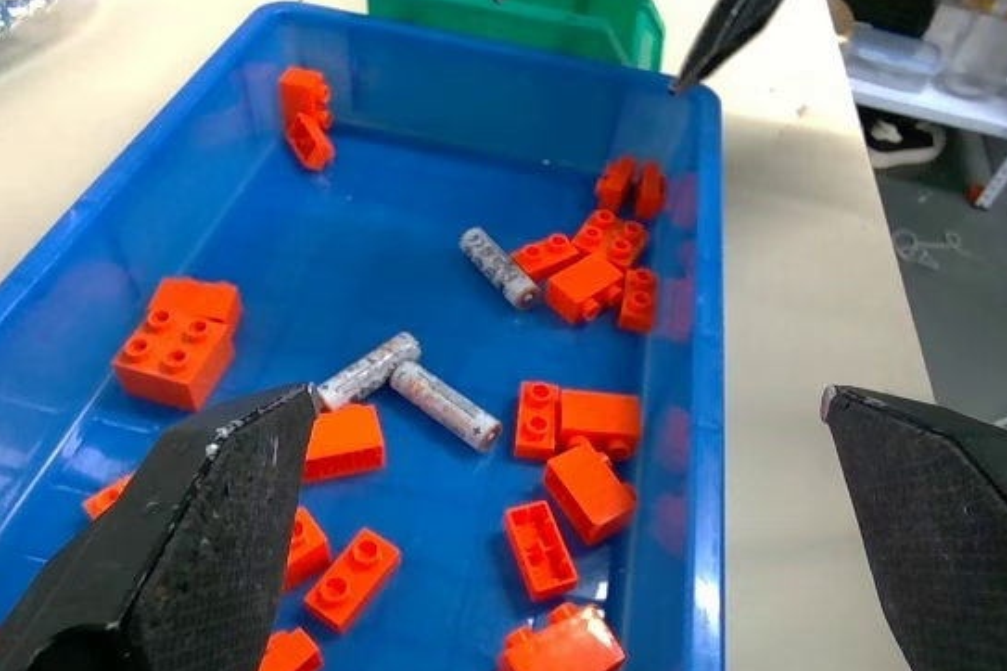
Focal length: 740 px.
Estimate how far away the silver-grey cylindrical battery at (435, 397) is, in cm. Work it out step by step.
Physical size ≈ 4.6 cm
Edges: (395, 369), (494, 440)
Size in the image = sqrt((494 - 395)^2 + (440 - 369)^2) = 122 px
Distance from the camera = focal length * physical size / size in the image = 740 * 4.6 / 122 = 27.9 cm
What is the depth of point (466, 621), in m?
0.23
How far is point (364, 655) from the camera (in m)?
0.22
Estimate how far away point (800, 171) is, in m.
0.44
